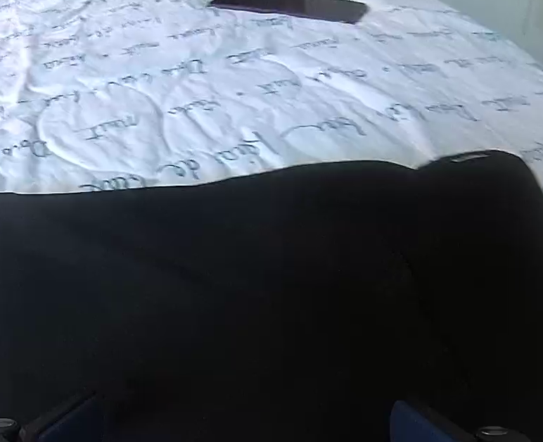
How far is the black pants at (x=261, y=283) from me, looking through this camera? Reply in plain English.
Looking through the camera, the black pants at (x=261, y=283) is about 20 cm away.
How far is the spot at pixel (x=437, y=428) from me, looking through this camera? Reply in plain English.
Looking through the camera, the spot at pixel (x=437, y=428) is about 10 cm away.
How far is the spot at pixel (x=541, y=365) from me, looking through this camera? Reply in plain English.
Looking through the camera, the spot at pixel (x=541, y=365) is about 17 cm away.
How far is the spot at pixel (x=126, y=220) from me, looking through this camera? Reply in plain English.
Looking through the camera, the spot at pixel (x=126, y=220) is about 23 cm away.
How far is the spot at pixel (x=369, y=431) from me, looking through this camera? Reply in plain English.
Looking through the camera, the spot at pixel (x=369, y=431) is about 16 cm away.
